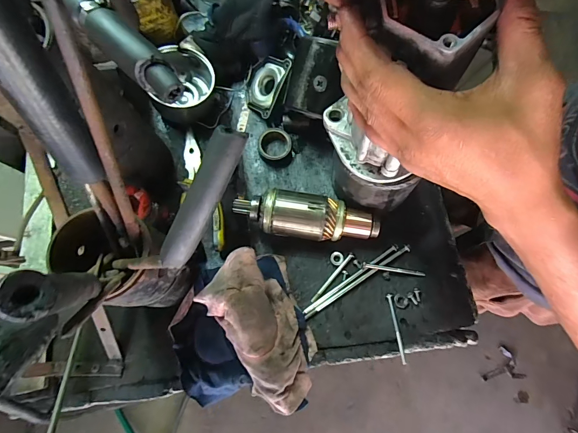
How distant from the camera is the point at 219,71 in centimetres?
51.4

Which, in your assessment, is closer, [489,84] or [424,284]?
[489,84]

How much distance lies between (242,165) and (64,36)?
1.076 ft

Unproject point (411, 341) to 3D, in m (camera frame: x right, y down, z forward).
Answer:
(0.149, 0.152, 0.410)

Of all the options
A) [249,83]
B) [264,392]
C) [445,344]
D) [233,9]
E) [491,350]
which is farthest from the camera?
[491,350]

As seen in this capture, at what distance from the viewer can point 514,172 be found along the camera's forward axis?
0.198 m

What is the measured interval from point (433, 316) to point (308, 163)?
26.4 cm

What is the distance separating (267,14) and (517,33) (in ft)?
1.159

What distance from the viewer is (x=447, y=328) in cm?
41.1

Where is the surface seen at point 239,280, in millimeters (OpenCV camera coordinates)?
(-55, 72, 389)

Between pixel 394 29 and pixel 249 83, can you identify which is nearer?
pixel 394 29

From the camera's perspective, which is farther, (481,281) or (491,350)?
(491,350)

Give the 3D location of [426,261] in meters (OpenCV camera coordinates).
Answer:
(0.180, 0.059, 0.441)

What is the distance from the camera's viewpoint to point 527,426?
109.7cm

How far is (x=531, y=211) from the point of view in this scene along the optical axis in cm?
21.1

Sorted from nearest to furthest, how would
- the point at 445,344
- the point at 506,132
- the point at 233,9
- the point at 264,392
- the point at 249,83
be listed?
the point at 506,132, the point at 264,392, the point at 445,344, the point at 233,9, the point at 249,83

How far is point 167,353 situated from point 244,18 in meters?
0.439

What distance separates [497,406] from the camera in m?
1.130

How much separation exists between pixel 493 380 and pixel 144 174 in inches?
50.10

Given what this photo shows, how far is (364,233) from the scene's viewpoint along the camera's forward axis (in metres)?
0.430

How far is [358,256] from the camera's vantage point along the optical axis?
450mm

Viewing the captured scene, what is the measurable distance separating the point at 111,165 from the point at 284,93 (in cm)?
32.6

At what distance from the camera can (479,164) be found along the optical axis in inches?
7.85
